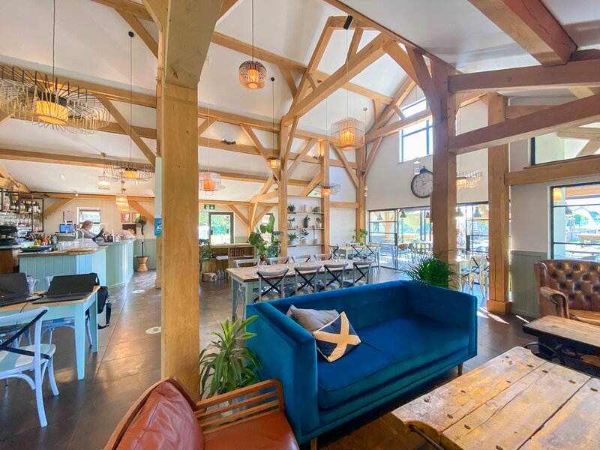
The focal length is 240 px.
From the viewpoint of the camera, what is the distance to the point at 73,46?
4266 mm

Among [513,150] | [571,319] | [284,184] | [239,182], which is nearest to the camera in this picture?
[571,319]

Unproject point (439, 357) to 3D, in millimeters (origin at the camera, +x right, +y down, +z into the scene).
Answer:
(1243, 1177, 2143)

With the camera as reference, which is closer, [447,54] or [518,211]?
[447,54]

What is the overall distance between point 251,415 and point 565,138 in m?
5.36

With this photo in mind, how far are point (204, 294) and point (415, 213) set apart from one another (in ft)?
22.0

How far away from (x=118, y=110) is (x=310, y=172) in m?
5.89

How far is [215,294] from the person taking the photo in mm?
5445

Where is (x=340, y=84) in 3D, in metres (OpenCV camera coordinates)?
(0.85, -2.92, 5.01)

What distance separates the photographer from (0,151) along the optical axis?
586cm

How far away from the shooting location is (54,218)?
877cm

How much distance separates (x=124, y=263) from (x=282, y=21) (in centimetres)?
685

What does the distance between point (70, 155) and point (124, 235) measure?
9.24 feet

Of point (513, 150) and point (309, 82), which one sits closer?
point (513, 150)

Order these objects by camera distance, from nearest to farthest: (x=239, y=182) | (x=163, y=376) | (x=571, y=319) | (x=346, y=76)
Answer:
(x=163, y=376), (x=571, y=319), (x=346, y=76), (x=239, y=182)

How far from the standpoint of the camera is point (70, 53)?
4352mm

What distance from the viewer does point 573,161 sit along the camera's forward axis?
3396mm

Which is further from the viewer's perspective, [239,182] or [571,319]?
[239,182]

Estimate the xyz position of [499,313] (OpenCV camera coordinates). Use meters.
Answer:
(3.38, 1.50, 4.09)

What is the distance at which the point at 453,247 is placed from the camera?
294 centimetres

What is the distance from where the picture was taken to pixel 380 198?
8.91 metres

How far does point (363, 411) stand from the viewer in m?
1.71

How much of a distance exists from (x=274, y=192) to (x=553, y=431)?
7.38m
